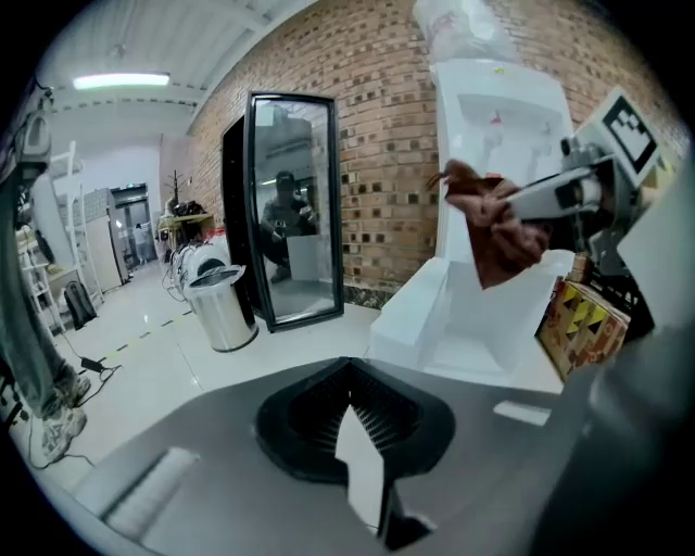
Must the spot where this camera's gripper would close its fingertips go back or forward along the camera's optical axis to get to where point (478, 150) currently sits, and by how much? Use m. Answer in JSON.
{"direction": "forward", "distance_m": 0.111}

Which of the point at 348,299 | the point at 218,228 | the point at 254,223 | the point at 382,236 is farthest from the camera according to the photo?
the point at 218,228

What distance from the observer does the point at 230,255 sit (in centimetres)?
78.2

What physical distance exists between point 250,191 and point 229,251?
430 millimetres

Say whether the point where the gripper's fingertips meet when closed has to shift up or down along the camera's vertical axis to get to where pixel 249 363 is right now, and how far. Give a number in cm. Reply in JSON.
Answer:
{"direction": "down", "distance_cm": 28.5}

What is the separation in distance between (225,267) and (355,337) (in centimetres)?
68.8

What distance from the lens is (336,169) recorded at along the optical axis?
1.961 ft

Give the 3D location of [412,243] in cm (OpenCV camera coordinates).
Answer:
(29.9, -15.2, 70.9)

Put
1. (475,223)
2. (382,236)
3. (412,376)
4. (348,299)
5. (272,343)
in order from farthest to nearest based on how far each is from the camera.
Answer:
(348,299), (382,236), (272,343), (475,223), (412,376)

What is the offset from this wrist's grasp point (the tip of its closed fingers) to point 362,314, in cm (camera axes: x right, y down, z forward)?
(7.5, 14.4, 74.1)

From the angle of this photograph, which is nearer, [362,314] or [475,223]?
[475,223]

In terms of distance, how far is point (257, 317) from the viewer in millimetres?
835

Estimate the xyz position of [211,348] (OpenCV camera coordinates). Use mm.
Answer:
(-627, 330, 598)

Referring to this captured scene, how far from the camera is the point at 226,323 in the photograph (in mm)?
573

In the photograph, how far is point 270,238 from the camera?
0.60 m

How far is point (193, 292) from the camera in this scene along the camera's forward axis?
0.48 metres

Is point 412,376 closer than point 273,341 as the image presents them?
Yes

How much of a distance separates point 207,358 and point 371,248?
3.024 ft

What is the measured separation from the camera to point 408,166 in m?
0.60

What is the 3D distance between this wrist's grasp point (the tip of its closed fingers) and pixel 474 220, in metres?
0.17

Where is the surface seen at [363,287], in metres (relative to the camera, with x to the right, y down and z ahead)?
(0.094, 0.056, 0.904)

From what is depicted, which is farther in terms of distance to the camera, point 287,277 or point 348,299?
point 348,299

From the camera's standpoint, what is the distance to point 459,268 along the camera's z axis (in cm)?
29.3

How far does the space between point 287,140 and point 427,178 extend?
0.59 m

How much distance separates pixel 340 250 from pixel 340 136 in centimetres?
59.8

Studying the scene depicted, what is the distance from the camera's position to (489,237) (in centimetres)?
14.8

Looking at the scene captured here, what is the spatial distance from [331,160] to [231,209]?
0.56 meters
